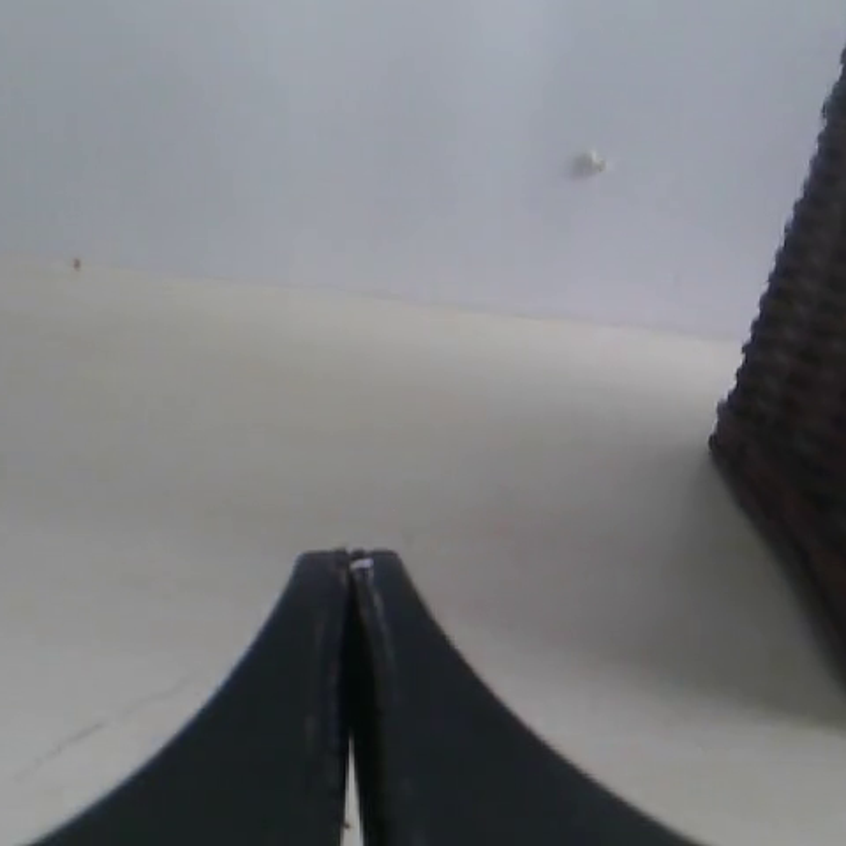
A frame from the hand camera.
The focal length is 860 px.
What's the distance from the claw tips to the basket at x=838, y=353?
Close to 0.385 m.
